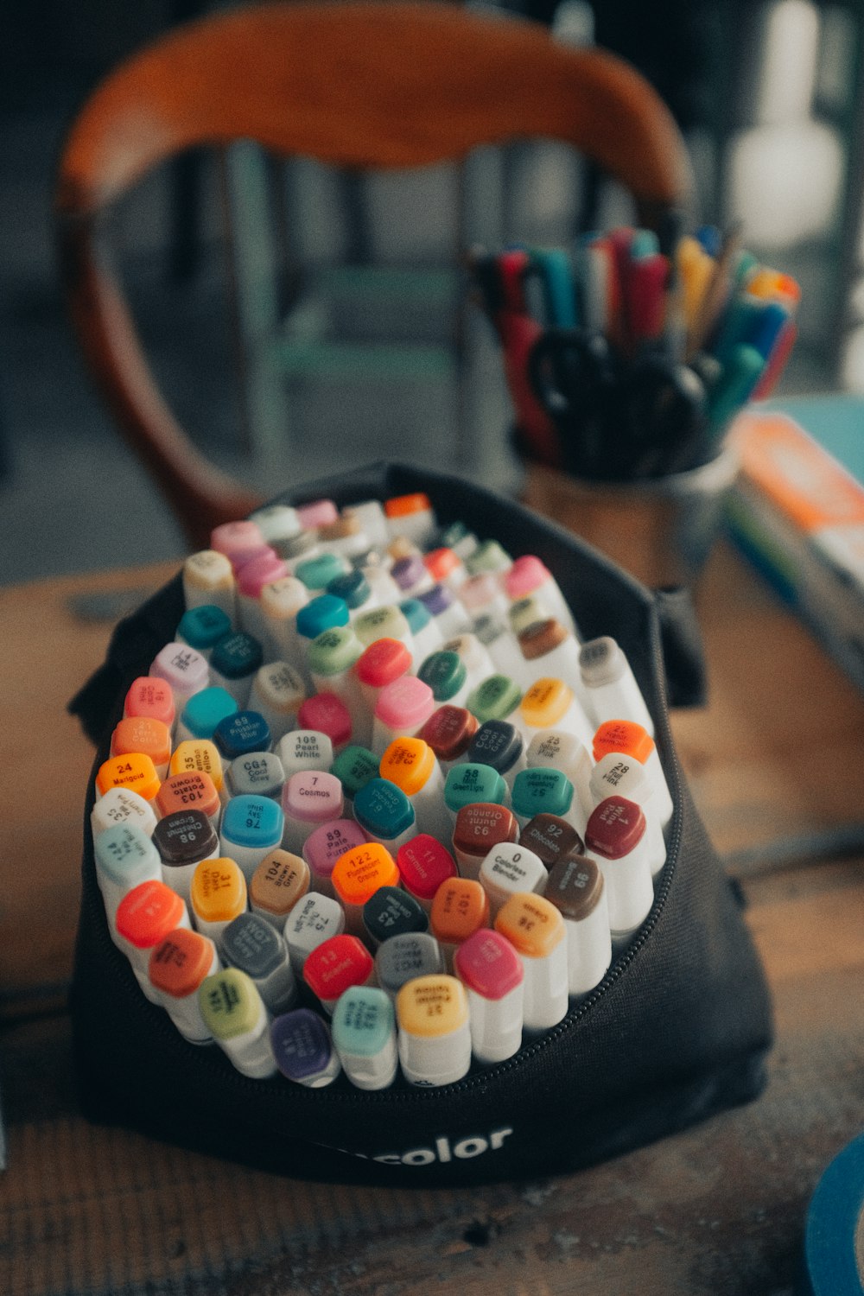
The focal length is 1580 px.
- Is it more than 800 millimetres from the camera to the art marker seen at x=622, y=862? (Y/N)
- N
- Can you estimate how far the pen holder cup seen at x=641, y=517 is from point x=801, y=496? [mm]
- roughly 102 millimetres
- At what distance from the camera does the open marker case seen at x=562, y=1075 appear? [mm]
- roughly 452 millimetres
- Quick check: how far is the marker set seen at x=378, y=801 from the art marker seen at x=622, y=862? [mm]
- roughly 72 millimetres
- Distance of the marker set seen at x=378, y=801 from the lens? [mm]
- roughly 458 millimetres
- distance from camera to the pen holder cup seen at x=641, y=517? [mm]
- roughly 656 millimetres
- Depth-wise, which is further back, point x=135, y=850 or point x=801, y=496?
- point x=801, y=496
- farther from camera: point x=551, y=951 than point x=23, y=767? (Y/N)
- N
